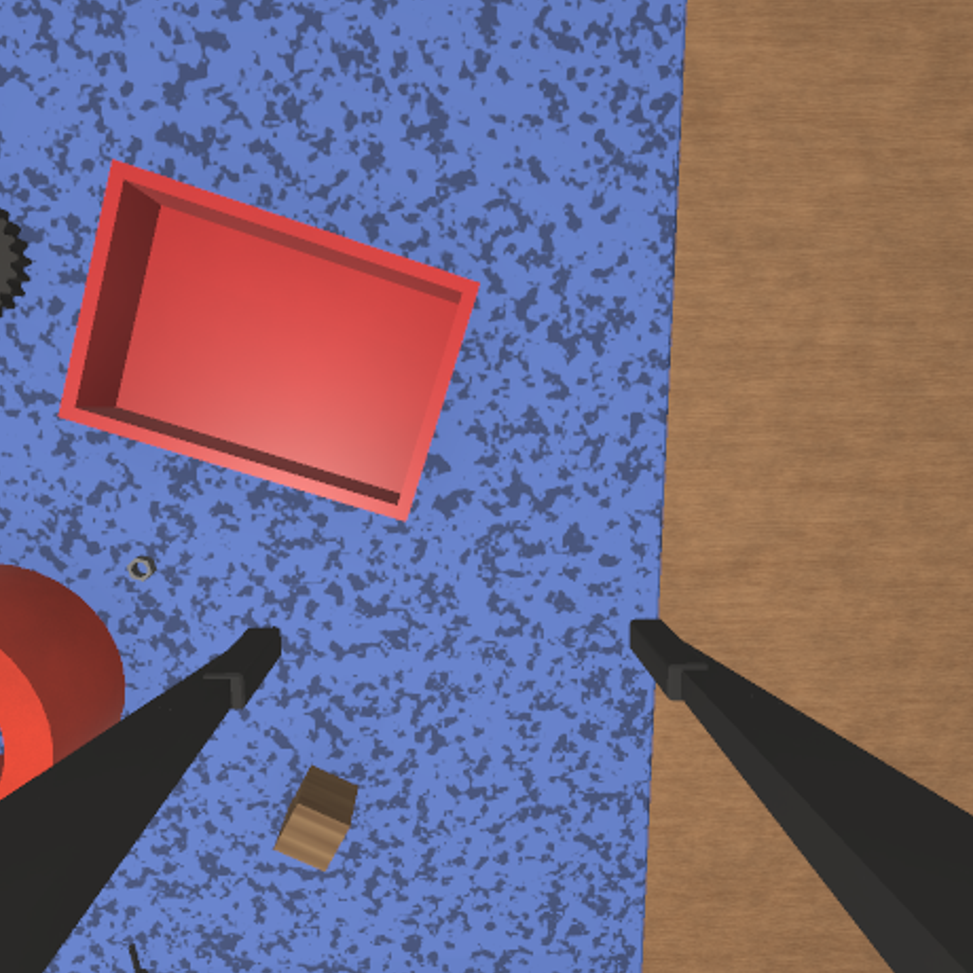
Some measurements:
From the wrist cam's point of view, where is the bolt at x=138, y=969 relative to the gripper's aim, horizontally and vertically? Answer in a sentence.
Move 15.7cm to the left and 22.1cm down.

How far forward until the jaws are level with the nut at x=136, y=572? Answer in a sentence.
That'd be 10.9cm.

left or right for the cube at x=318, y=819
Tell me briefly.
Confirmed: left.

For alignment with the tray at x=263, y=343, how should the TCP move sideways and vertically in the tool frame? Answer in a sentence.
8.0cm to the left and 8.3cm up should do it.

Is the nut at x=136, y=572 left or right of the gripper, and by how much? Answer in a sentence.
That's 14.1cm to the left.

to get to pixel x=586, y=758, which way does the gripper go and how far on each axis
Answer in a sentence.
The fingertips need to go 6.5cm to the right, 11.3cm down and 11.8cm forward.

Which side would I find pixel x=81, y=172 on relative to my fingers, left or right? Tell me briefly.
Left.

